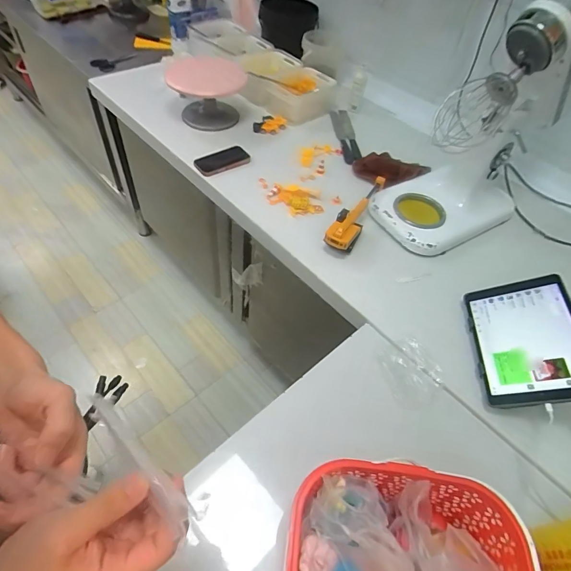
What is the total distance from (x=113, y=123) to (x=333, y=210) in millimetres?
959

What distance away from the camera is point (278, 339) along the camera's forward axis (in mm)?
1219

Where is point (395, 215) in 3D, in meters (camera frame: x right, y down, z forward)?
(0.267, -0.170, 0.919)

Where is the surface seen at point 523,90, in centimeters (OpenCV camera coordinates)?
(48.2, -39.5, 76.6)

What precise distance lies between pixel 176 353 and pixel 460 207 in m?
1.17

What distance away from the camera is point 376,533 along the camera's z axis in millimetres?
438

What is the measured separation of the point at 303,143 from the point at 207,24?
85.7cm

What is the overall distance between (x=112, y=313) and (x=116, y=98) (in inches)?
33.54

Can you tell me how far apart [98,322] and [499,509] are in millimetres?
1539

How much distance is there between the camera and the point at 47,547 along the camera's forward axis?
237 millimetres

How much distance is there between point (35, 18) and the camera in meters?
1.55

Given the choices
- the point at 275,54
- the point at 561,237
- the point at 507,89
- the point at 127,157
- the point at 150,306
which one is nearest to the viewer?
the point at 507,89

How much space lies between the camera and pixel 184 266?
173.8 centimetres

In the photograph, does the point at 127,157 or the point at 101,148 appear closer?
the point at 127,157

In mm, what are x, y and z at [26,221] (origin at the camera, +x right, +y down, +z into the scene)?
(-1274, -312, 1857)

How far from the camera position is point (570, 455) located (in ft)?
2.04

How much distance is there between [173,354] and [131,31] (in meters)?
1.40

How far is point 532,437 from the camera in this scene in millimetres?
641

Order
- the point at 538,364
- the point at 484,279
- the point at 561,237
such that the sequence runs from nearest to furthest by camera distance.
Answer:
the point at 538,364
the point at 484,279
the point at 561,237

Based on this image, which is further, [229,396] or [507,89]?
[229,396]

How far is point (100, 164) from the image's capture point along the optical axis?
70.38 inches

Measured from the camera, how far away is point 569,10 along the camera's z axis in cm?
63.7

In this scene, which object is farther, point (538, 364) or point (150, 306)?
point (150, 306)
